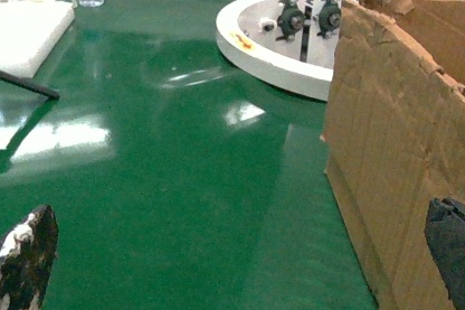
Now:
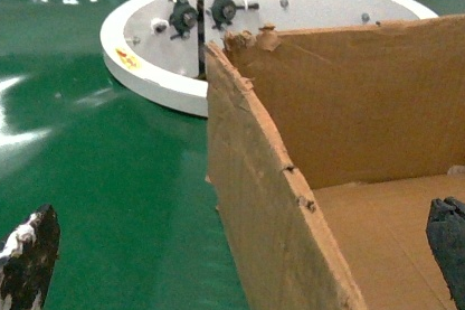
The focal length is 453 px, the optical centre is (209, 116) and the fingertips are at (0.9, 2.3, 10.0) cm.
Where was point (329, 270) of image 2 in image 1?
out of view
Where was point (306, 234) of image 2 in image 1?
[462, 111]
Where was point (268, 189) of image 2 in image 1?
[410, 103]
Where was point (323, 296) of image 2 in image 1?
out of view
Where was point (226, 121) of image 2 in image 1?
[359, 65]
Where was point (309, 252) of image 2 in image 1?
[463, 128]
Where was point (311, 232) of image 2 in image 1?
out of view
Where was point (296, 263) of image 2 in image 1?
[441, 155]
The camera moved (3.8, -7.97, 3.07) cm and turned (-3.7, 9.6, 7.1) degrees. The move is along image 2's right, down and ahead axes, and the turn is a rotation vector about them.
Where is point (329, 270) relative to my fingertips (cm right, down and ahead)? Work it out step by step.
Match in image 1: out of view, so can't triangulate
Depth by eye ≈ 17.6 cm
Right of the camera = (x − centre x) × depth ÷ focal length = (329 − 209) × 17.6 ÷ 453 = 4.7 cm
Down from the camera = (y − centre y) × depth ÷ focal length = (270 − 116) × 17.6 ÷ 453 = 6.0 cm
From the fingertips = (right, down, depth) − fingertips = (4.7, 6.0, 17.6) − (0.9, 2.3, 10.0) = (3.8, 3.7, 7.6) cm
Would closing now pinch that exact spot? no
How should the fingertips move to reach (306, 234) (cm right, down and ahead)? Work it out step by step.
Match in image 1: (462, 111)
Lens distortion: small
With the camera's turn undone = (462, 111) rotated by (3.7, -9.6, -7.1) degrees = (367, 58)
Disparity in y = 58 − 234 = -176 px
Pixels from centre = 58 − 116 = -58 px
Depth = (focal length × move down − pixels from centre × move ahead) ÷ disparity = (453 × (-7.97) − (-58) × 3.07) ÷ (-176) = (-3610.41 − (-178.06)) ÷ (-176) = -3432.35 ÷ (-176) = 19.5 cm
Right of the camera = (x − centre x) × depth ÷ focal length = (306 − 209) × 19.5 ÷ 453 = 4.2 cm
Down from the camera = (y − centre y) × depth ÷ focal length = (234 − 116) × 19.5 ÷ 453 = 5.1 cm
From the fingertips = (right, down, depth) − fingertips = (4.2, 5.1, 19.5) − (0.9, 2.3, 10.0) = (3.3, 2.8, 9.5) cm
Would closing now pinch that exact spot? no
